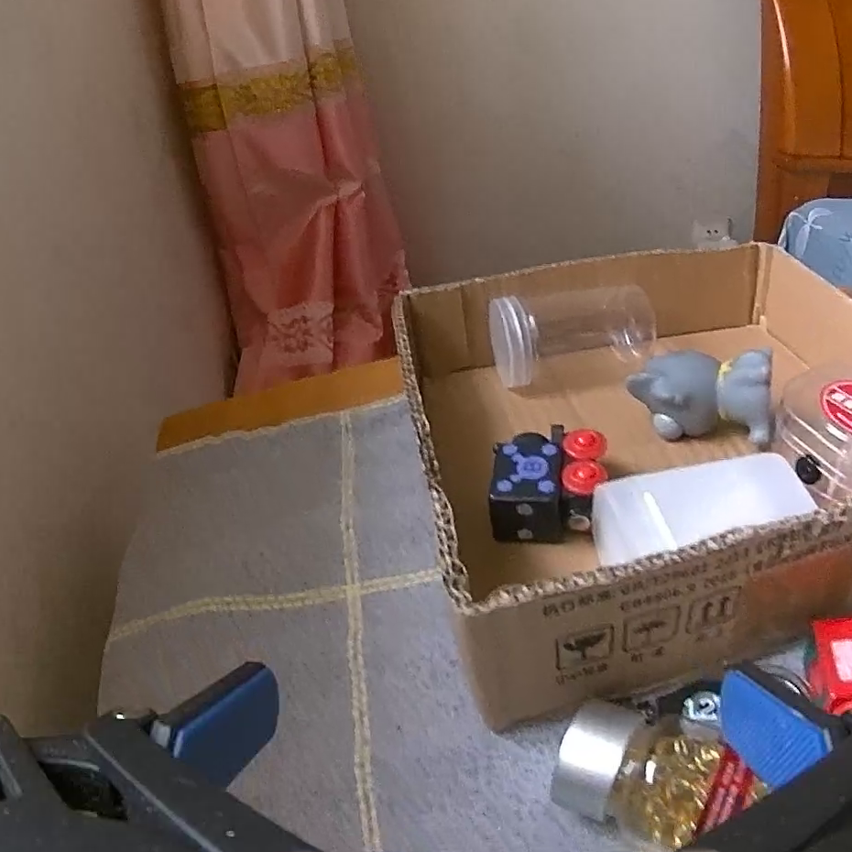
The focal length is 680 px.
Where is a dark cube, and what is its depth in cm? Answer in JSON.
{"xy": [525, 494], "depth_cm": 27.9}
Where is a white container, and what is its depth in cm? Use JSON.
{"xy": [657, 510], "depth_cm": 25.0}
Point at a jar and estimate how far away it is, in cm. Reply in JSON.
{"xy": [668, 780], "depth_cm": 19.1}
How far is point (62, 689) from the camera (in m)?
0.326
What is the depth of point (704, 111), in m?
1.055
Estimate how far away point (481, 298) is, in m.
0.392
